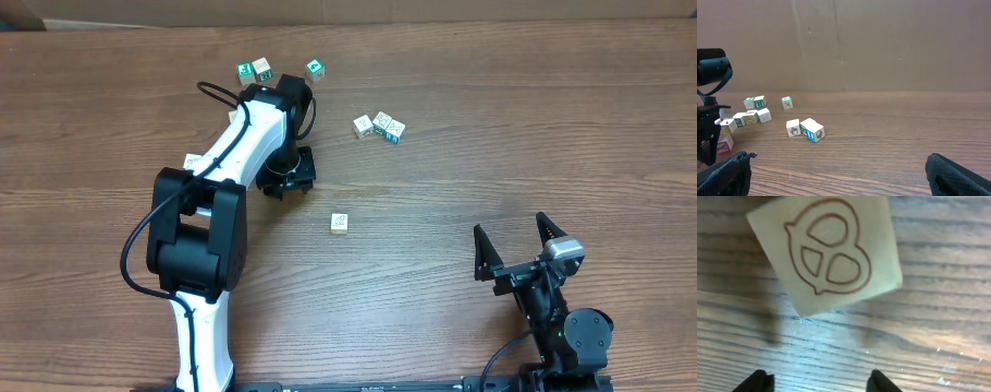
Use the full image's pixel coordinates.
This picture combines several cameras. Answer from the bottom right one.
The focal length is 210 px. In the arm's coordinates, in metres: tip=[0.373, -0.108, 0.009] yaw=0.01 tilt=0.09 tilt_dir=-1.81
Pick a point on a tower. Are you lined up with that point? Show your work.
Tower: pixel (825, 248)
Spot straight below the gripper: (812, 354)
Offset right in the picture ≈ 0.004 m
Offset up in the picture ≈ 0.063 m
Picture right, in the arm's axes = (cos(yaw), sin(yaw)) = (cos(0.01), sin(0.01)) = (1.000, 0.010)
Picture up, in the arm's axes = (-sin(yaw), cos(yaw)) = (-0.010, 1.000)
Move = offset right × picture right + offset up × picture up = 0.004 × (1.000, 0.010) + 0.063 × (-0.010, 1.000) = (0.003, 0.063) m
Goal = tip + move = (0.373, -0.108) + (0.003, 0.063) = (0.376, -0.045) m
Length of the move = √(0.003² + 0.063²) = 0.063 m
Lined up (within 0.02 m)? 0.063 ≥ 0.02, so no
